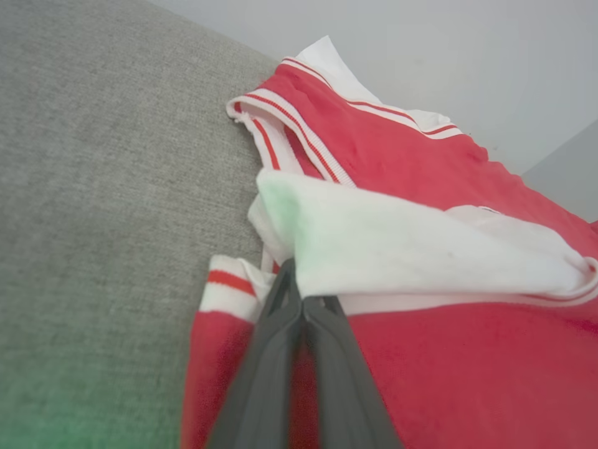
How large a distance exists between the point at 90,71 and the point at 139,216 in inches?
3.10

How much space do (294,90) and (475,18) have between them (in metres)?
0.324

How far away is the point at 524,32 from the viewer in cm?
35.9

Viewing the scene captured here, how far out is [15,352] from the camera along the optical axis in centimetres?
6.8

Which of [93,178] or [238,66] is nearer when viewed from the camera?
[93,178]

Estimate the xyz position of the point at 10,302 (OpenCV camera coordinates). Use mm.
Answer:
(-70, 19, 73)

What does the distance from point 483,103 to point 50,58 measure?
513 mm

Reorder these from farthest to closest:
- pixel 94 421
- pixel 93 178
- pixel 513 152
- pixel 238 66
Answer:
pixel 513 152 > pixel 238 66 > pixel 93 178 > pixel 94 421

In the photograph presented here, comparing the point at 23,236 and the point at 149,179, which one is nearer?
the point at 23,236

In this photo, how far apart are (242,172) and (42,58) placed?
95 millimetres

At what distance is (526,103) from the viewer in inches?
17.33

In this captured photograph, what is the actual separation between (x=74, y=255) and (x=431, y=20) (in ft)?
1.429

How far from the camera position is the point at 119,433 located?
68 mm

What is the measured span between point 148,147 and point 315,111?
0.102 meters

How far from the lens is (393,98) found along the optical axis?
43.6cm

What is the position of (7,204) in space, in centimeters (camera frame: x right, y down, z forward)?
(-8.2, -0.6, 8.4)

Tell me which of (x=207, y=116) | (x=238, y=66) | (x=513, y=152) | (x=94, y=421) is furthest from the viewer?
(x=513, y=152)

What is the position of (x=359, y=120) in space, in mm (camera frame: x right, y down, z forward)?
(40, -69, 196)

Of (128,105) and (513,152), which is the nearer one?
(128,105)

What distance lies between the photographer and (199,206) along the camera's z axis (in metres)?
0.109

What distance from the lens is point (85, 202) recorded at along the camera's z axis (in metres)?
0.093

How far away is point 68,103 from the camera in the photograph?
11.2 centimetres

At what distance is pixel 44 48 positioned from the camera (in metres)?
0.124
